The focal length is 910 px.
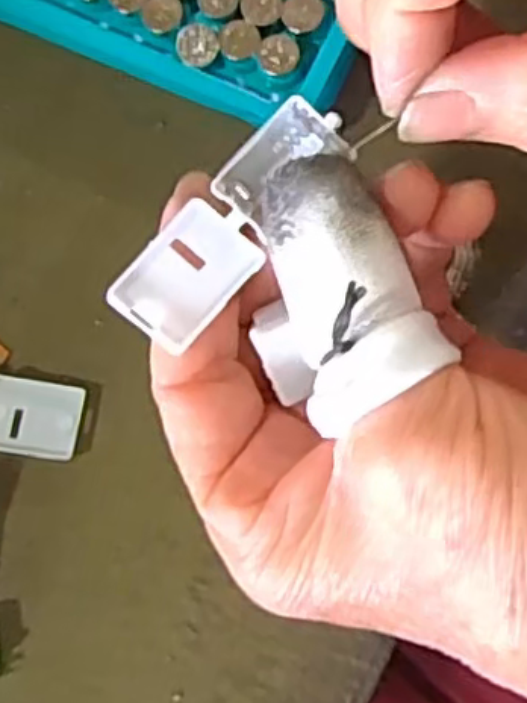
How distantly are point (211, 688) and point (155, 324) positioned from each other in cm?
11.2

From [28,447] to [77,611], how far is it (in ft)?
0.148

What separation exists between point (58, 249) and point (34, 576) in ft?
0.294

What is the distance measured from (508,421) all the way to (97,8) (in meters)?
0.164

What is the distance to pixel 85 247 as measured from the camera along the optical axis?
261mm

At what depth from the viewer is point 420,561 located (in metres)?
0.162

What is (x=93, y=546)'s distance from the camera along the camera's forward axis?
25.5 cm

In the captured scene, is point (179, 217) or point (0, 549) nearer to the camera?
point (179, 217)

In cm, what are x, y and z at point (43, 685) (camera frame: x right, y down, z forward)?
(-5.7, 8.6, 25.1)

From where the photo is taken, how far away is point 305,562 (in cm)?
17.9

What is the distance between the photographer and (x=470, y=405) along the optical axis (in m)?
0.156

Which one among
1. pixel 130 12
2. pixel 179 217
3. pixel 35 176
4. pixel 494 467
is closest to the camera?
pixel 494 467

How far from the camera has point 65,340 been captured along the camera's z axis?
26.0 cm

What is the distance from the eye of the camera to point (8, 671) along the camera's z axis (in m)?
0.253

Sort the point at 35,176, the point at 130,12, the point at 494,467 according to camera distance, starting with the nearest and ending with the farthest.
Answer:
the point at 494,467 < the point at 130,12 < the point at 35,176

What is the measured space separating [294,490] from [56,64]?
0.519 feet

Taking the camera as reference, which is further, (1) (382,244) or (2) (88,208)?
(2) (88,208)

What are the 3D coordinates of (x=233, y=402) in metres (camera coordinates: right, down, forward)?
(-0.006, 0.010, 0.189)

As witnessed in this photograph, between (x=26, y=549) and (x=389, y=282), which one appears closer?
(x=389, y=282)

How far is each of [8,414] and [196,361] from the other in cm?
8.7

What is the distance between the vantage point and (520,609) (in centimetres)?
15.7

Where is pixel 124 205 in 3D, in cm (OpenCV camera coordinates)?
(-4.0, -4.3, 26.1)

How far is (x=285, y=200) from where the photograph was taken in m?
0.168
